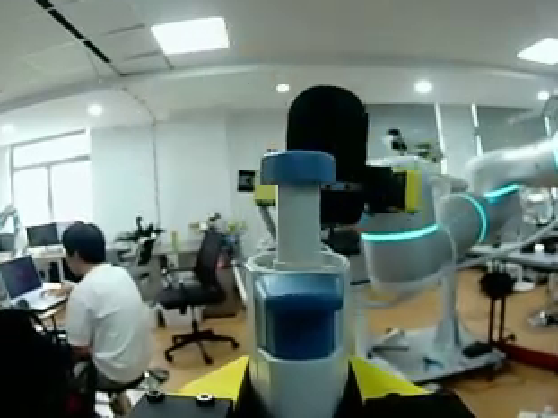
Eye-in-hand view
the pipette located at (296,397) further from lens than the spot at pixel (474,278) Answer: nope
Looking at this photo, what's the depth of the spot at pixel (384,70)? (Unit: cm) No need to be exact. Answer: about 397 centimeters
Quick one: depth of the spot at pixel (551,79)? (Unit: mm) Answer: about 3935 millimeters
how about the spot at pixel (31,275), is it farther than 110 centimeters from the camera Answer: yep
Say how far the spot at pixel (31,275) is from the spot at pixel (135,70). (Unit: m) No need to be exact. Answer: about 2.47 meters
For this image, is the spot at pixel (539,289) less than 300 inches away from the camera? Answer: yep
